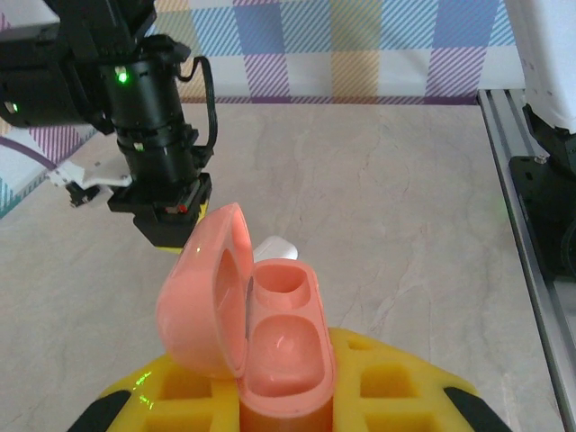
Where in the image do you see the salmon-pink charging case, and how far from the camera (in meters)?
[281,355], 0.077 meters

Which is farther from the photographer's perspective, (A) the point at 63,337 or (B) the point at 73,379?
(A) the point at 63,337

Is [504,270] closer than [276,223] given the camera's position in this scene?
Yes

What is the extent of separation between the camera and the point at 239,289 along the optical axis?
9.0 cm

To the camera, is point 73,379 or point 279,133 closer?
point 73,379

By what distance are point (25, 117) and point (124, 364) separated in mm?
235

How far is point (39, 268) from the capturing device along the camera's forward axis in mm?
449

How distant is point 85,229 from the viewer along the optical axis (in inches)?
19.44

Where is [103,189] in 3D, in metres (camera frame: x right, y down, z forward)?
(-0.170, -0.026, 0.334)

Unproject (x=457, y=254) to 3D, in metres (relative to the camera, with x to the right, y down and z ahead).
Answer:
(0.191, 0.041, 0.384)

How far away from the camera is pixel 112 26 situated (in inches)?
8.31

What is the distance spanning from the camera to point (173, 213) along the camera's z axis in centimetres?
30.4

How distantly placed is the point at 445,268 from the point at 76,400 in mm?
385

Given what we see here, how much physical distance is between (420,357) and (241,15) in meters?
0.634

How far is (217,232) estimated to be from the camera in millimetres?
80

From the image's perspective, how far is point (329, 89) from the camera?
0.705 metres

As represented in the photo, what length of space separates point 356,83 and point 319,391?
69.6 cm

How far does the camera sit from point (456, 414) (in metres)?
0.053
